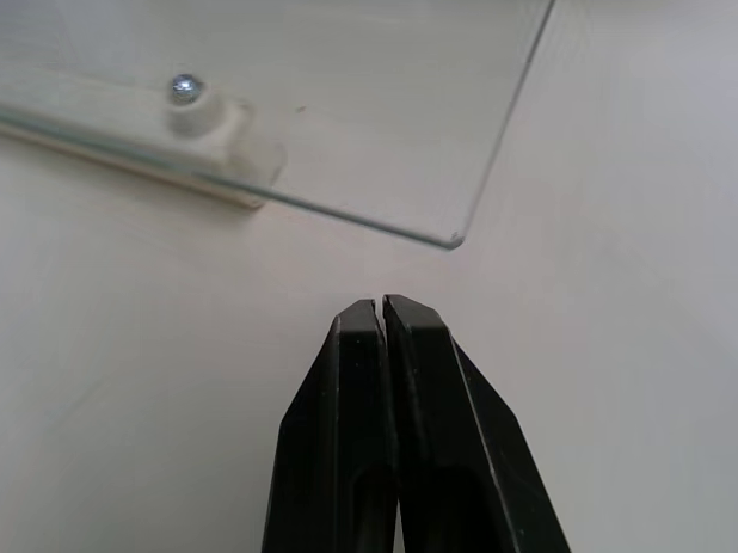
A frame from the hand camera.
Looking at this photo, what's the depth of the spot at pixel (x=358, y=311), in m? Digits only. 0.087
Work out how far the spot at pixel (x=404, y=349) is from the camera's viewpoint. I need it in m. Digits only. 0.072
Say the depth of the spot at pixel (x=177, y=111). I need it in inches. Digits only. 4.4
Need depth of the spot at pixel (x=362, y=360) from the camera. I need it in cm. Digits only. 7.1
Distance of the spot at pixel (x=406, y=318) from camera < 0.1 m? yes
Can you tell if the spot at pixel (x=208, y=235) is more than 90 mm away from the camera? yes
